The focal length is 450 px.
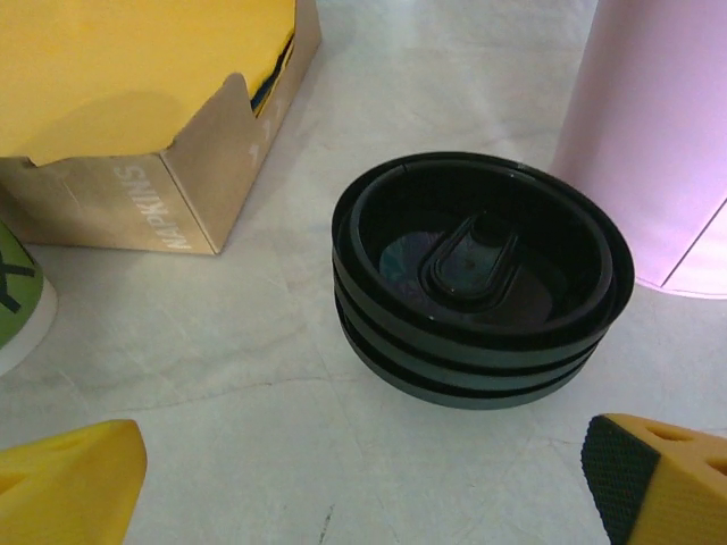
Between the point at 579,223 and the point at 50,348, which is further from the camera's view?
the point at 50,348

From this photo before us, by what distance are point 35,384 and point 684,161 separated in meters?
0.244

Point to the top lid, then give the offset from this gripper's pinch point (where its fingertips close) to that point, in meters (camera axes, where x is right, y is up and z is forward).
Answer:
(477, 244), offset (0.040, 0.045, 0.062)

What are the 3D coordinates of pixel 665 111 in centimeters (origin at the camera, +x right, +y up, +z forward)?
(8.9, 4.7, 12.8)

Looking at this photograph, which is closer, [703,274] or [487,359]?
[487,359]

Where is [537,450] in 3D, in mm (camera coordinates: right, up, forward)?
(57, -56, 141)

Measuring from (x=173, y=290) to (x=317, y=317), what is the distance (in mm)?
69

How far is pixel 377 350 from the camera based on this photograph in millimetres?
132

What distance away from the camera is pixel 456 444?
14.5cm

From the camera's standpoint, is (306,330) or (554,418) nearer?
(554,418)

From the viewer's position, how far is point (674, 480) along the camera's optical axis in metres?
0.068

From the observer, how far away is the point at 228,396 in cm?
16.4

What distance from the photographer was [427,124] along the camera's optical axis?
24.7 cm

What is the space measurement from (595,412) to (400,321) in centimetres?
8.1

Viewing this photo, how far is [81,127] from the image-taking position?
220 millimetres

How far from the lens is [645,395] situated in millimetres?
146

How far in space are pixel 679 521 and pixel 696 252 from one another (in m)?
0.114

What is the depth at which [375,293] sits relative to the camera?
0.393 feet
